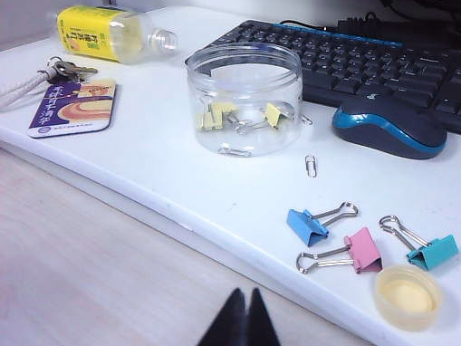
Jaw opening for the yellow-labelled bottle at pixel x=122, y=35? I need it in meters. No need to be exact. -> 0.06 m
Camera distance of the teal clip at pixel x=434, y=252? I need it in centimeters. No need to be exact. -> 24 cm
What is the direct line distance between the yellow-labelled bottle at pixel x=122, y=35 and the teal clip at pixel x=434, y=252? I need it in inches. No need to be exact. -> 17 in
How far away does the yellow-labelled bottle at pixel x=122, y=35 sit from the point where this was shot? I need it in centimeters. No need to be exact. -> 50 cm
